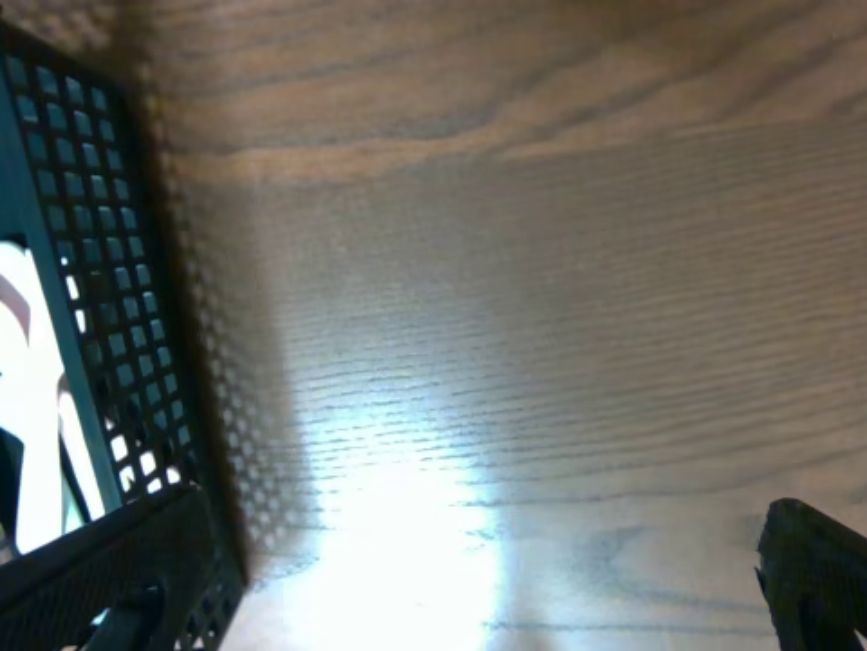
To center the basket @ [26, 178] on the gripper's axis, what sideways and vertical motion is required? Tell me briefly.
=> It's 0.143 meters left and 0.037 meters up.
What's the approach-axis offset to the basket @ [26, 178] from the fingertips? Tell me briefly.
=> Still 0.112 meters.
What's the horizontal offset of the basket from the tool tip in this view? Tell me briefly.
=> About 0.143 meters left, I think.
